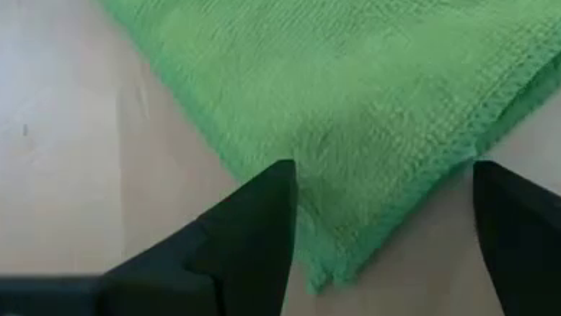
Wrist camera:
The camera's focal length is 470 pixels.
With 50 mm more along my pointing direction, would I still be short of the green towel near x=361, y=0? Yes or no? No
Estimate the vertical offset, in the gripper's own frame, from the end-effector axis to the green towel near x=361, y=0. Up 41 mm
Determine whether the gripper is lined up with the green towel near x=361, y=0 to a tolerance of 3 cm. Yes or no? No
